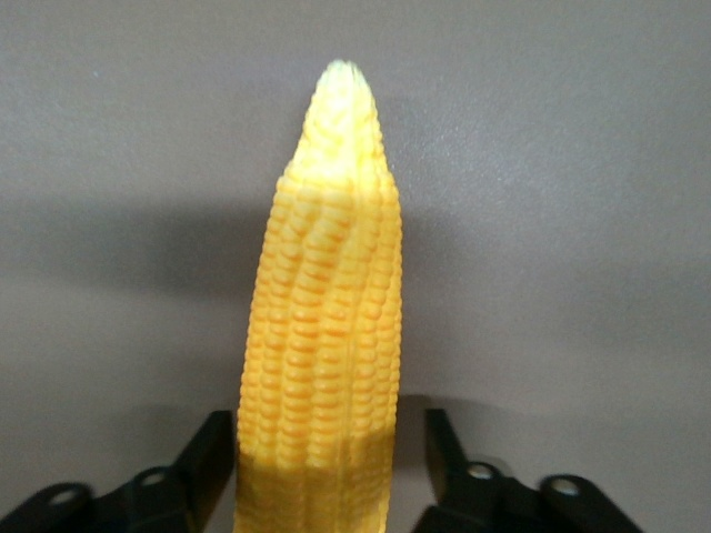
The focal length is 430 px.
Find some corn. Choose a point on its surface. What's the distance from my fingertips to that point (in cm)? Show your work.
Where the fingertips would meet: pixel (329, 424), depth ≈ 16.4 cm
Corn: pixel (322, 311), depth ≈ 11.4 cm
Forward = object depth - fingertip depth = 11.4 - 16.4 = -5.0 cm
Right of the fingertips ≈ 0.1 cm
Down from the fingertips ≈ -4.8 cm
Distance = sqrt(forward^2 + right^2 + down^2) = sqrt((-5.0)^2 + 0.1^2 + (-4.8)^2) = 6.9 cm
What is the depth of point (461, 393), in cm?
15.6
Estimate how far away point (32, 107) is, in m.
0.14
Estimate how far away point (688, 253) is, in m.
0.15
